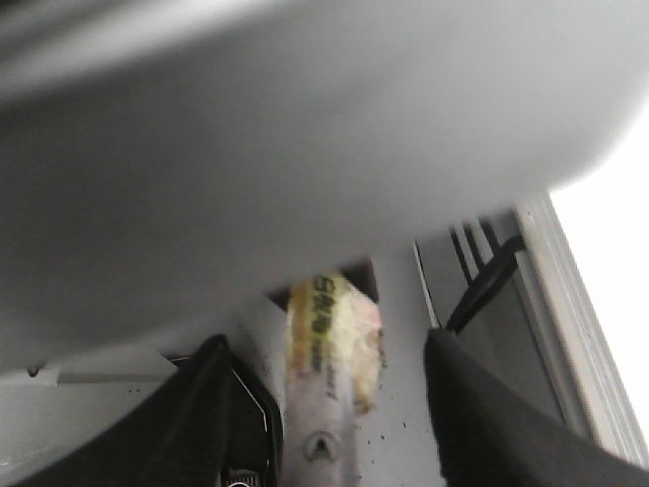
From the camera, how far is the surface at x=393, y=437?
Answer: 102.8 cm
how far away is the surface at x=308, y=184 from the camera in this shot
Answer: 15.4 cm
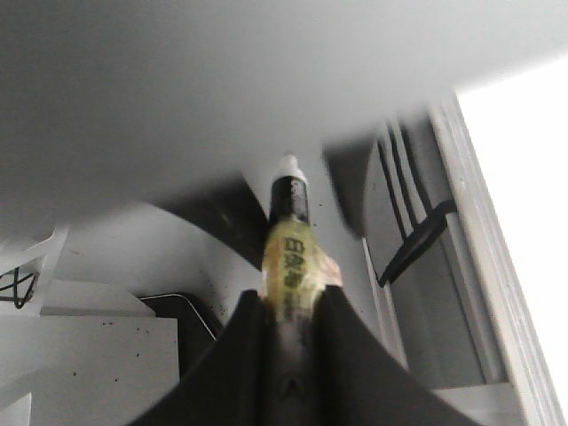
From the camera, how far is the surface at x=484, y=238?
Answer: 26.2 cm
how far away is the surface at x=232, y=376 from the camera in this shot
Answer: 7.4 cm
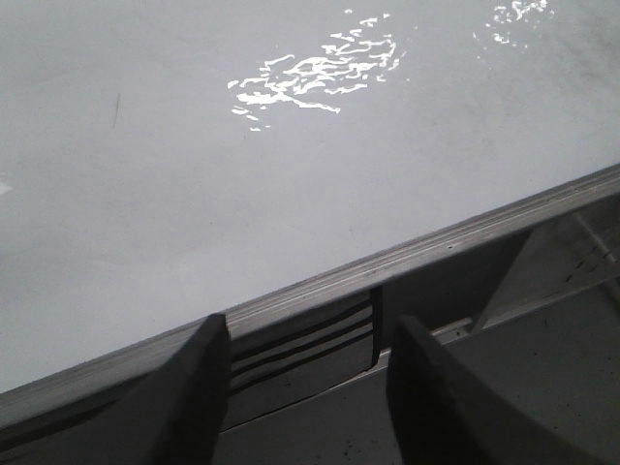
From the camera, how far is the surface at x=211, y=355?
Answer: 9.5 cm
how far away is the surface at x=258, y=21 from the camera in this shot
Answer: 24.2 cm
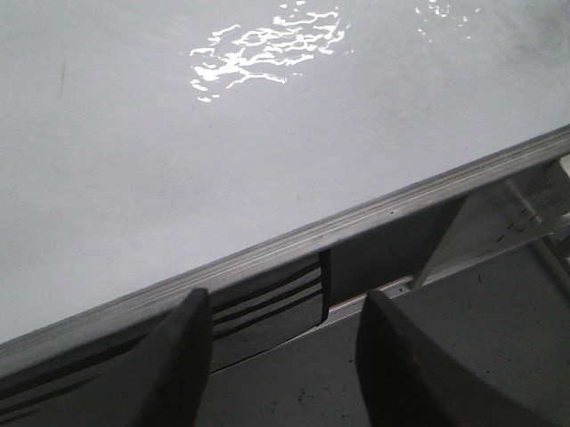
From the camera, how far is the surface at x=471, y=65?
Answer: 27.5 cm
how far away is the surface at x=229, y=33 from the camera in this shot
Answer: 23.5 cm
